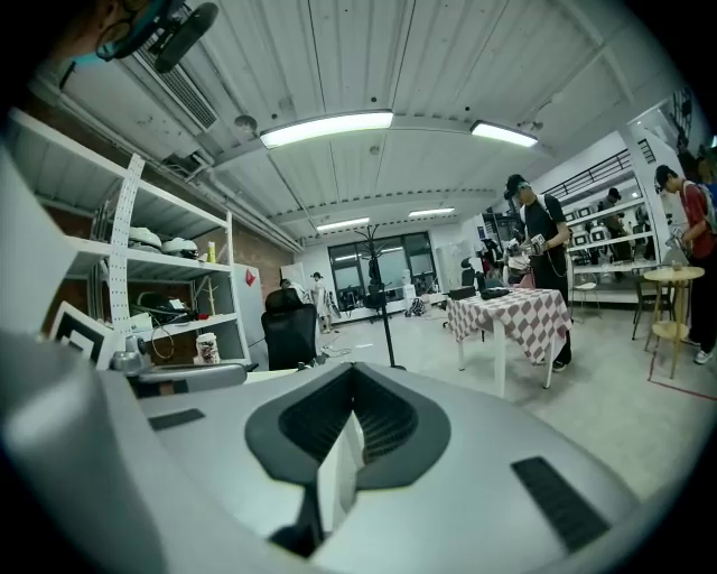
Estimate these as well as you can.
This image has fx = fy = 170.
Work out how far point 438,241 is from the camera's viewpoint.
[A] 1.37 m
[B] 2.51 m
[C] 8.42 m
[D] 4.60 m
D
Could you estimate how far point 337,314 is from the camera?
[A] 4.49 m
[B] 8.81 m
A
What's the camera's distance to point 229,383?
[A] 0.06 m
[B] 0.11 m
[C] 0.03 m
B
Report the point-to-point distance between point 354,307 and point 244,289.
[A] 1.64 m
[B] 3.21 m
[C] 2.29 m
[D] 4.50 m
B
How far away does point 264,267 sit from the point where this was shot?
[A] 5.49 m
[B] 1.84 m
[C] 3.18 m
C
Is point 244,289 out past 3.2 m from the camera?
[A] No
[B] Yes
A
